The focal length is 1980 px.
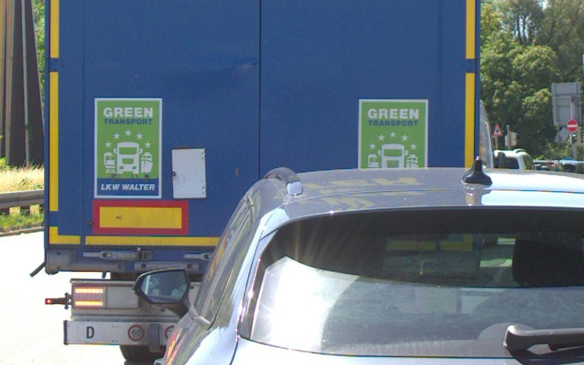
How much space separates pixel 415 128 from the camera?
37.6 feet

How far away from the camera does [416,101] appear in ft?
37.6

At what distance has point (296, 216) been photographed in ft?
16.5

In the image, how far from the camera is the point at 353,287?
4538mm

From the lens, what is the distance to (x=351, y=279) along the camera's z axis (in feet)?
15.0

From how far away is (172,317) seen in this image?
7.11 meters

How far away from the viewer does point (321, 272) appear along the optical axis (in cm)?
461
